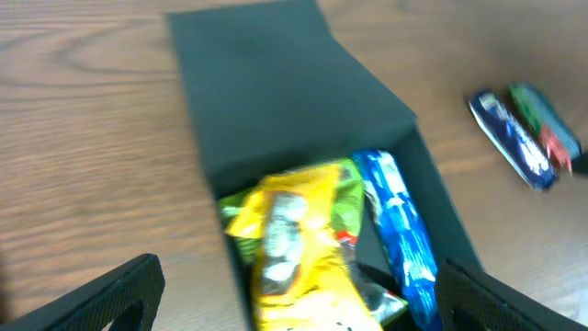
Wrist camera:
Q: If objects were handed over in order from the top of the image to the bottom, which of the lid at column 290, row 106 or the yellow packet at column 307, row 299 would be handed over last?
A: The yellow packet
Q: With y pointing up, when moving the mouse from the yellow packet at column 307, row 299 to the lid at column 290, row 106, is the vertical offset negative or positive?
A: Positive
